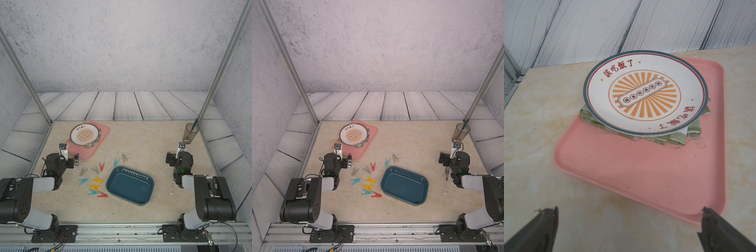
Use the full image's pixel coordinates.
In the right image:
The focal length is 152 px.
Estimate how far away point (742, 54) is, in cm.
35.1
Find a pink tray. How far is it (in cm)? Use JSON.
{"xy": [647, 170], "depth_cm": 19.4}
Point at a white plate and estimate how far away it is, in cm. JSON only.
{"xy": [644, 92], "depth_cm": 26.4}
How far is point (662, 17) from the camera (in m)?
0.344
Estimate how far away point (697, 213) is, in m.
0.162
